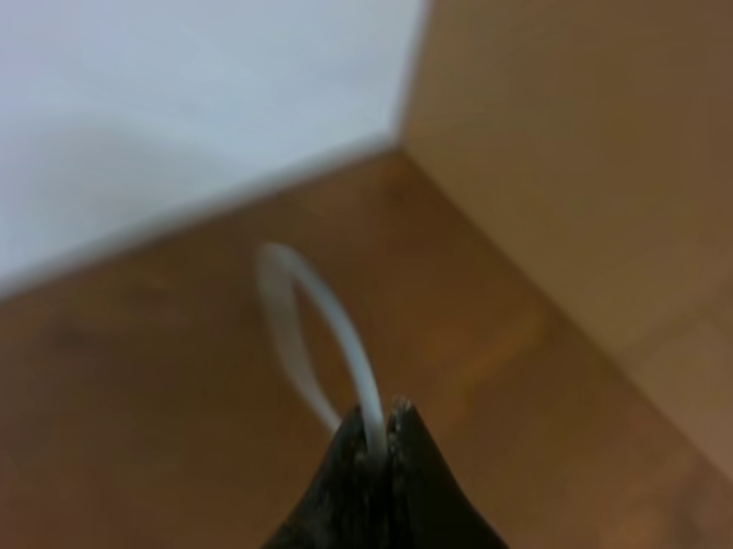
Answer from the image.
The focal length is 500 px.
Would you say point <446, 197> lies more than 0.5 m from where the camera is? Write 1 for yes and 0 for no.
1
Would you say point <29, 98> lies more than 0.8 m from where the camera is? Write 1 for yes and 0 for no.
0
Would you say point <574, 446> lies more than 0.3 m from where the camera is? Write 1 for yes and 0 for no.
1
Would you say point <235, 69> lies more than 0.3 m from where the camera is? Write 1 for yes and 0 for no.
1
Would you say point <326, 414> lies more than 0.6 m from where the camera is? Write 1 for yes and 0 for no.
0
